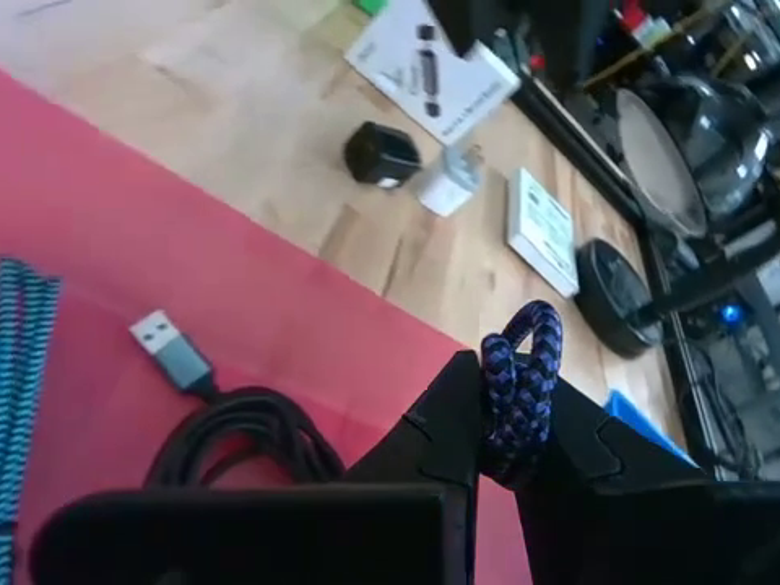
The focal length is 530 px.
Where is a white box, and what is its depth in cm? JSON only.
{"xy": [428, 72], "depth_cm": 42.5}
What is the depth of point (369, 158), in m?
0.339
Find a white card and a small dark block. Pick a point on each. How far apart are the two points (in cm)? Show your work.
White card: at (543, 220), depth ≈ 49.7 cm
Small dark block: at (382, 155), depth ≈ 33.5 cm
Offset in the image plane ≈ 13.1 cm
Depth offset = 49.7 − 33.5 = 16.2 cm
Total distance = √(offset in the image plane² + depth offset²) = √(13.1² + 16.2²) = 20.8 cm
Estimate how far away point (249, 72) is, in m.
0.329
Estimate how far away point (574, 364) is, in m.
0.433
